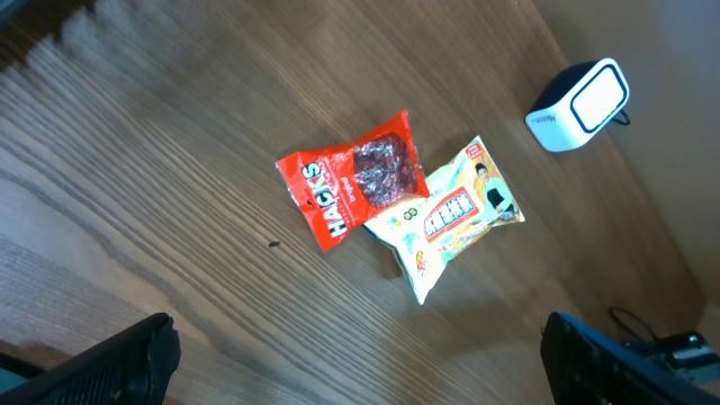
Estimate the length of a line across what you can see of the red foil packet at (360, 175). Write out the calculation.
Real size ≈ 15.6 cm
Edge pixels: (299, 207), (415, 147)
Apparent size = sqrt((415 - 299)^2 + (207 - 147)^2) = 131 px
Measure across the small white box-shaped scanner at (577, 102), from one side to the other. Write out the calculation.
Real size ≈ 10.2 cm
Edge pixels: (555, 78), (601, 127)
Apparent size = sqrt((601 - 555)^2 + (127 - 78)^2) = 67 px
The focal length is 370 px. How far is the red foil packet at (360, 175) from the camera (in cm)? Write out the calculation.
Depth = focal length * real size / apparent size = 370 * 15.6 / 131 = 44.1 cm
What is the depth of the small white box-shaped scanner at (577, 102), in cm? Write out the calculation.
Depth = focal length * real size / apparent size = 370 * 10.2 / 67 = 56.3 cm
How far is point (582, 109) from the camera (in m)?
0.525
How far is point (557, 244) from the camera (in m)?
0.630
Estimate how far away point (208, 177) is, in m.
0.375
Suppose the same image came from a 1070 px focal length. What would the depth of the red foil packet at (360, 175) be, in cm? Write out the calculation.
Depth = focal length * real size / apparent size = 1070 * 15.6 / 131 = 127.4 cm
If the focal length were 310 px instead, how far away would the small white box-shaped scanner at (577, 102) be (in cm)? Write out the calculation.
Depth = focal length * real size / apparent size = 310 * 10.2 / 67 = 47.2 cm
